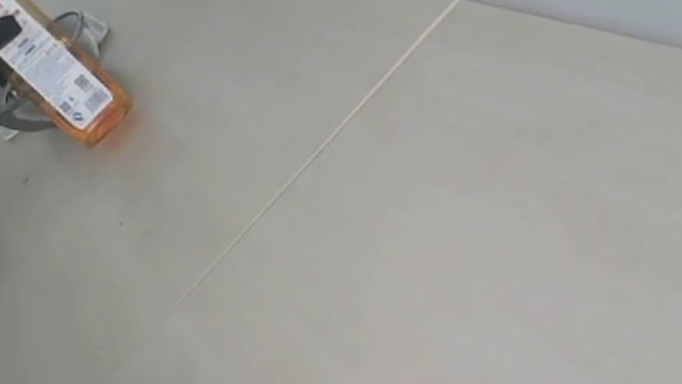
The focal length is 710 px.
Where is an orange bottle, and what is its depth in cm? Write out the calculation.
Pixel: (49, 68)
Opposite edges: (8, 79), (55, 26)
Size in pixels = √((55 − 8)² + (79 − 26)²) = 71 px
Actual size ≈ 9.0 cm
Distance from the camera = focal length × actual size / size in pixels = 710 × 9.0 / 71 = 90.0 cm
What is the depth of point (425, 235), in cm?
52.6
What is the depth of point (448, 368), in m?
0.451
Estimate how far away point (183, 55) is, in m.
0.965
